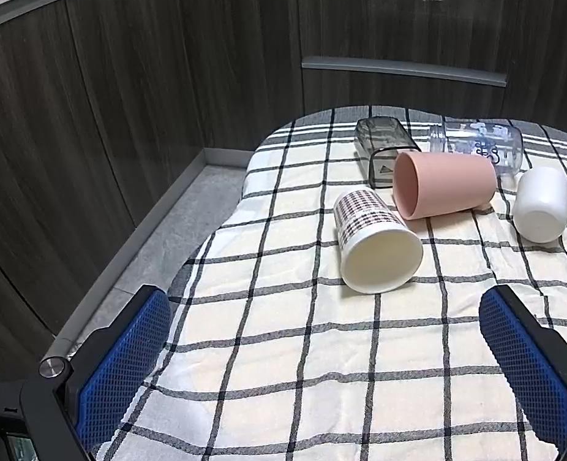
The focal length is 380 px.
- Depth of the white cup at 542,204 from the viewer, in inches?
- 12.4 in
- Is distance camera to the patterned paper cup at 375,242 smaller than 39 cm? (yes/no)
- yes
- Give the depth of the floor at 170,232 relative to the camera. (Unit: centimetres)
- 114.0 cm
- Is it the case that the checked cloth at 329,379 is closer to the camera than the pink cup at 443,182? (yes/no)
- yes
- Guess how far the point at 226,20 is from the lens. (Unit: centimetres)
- 96.6 cm
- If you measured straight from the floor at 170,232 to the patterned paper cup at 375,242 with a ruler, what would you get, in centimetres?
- 94.1 cm
